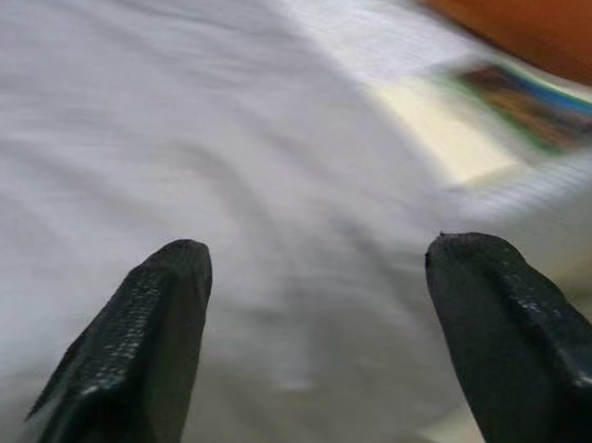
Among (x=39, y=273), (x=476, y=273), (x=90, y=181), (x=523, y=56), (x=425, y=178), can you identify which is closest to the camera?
(x=476, y=273)

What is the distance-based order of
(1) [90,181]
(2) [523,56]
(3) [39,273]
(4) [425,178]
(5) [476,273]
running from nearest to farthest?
(5) [476,273], (3) [39,273], (1) [90,181], (4) [425,178], (2) [523,56]

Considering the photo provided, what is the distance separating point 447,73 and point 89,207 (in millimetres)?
493

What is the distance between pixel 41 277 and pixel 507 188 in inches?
18.57

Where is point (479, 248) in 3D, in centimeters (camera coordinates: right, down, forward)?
(3.6, 0.5, 8.3)

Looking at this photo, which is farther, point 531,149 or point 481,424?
point 531,149

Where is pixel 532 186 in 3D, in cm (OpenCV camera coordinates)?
(27.7, -4.1, 49.9)

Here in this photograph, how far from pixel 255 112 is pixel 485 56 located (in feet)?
1.225

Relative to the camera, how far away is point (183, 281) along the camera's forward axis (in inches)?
3.06

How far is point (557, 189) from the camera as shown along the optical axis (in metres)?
0.524

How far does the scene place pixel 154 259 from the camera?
84mm

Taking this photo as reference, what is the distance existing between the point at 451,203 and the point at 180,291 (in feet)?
1.408

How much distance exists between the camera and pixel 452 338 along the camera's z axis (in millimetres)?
92

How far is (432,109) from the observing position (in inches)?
21.30

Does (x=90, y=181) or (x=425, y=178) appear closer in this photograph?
(x=90, y=181)

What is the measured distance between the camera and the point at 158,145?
414 mm

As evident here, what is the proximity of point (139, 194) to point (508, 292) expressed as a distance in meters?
0.349

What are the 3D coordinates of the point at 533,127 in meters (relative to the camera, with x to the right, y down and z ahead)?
(0.288, -0.115, 0.515)

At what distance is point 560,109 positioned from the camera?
525mm

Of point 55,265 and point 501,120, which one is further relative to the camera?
point 501,120

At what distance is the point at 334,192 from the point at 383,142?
0.105 meters

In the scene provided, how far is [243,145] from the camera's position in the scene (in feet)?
1.392

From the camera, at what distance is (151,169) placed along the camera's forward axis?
0.391m
